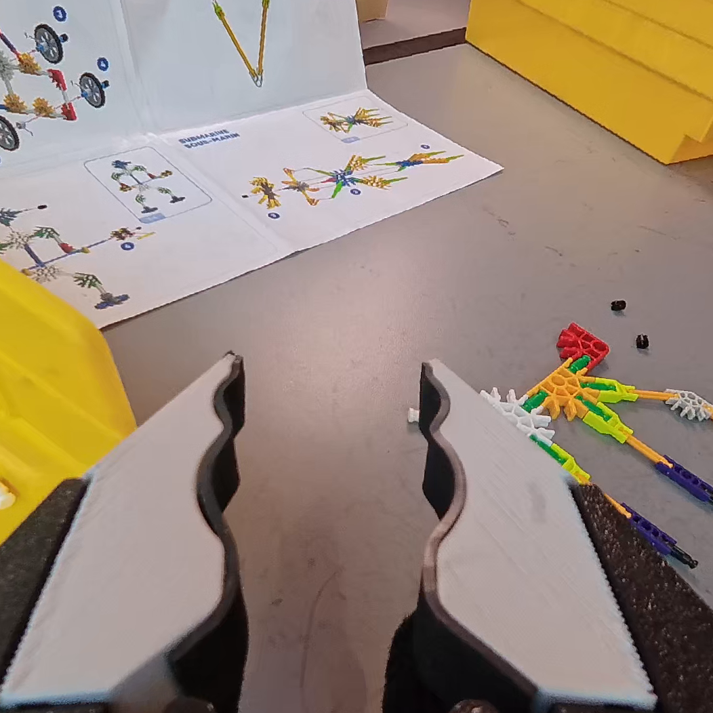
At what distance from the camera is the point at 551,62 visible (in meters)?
0.517

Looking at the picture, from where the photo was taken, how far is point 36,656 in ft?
0.198

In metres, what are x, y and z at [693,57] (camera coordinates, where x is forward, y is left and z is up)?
(0.408, -0.228, 0.198)

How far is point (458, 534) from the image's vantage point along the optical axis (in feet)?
0.267

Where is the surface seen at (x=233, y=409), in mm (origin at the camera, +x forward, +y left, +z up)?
(124, 29, -13)

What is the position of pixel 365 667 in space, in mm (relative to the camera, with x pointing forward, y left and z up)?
(159, -2, -98)

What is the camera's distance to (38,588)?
0.069m

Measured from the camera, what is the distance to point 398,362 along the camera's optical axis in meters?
0.260

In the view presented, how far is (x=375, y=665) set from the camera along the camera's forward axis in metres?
0.160

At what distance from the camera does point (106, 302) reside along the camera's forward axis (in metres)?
0.261

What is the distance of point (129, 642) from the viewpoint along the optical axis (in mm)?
63

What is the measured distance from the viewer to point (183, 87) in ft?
1.249
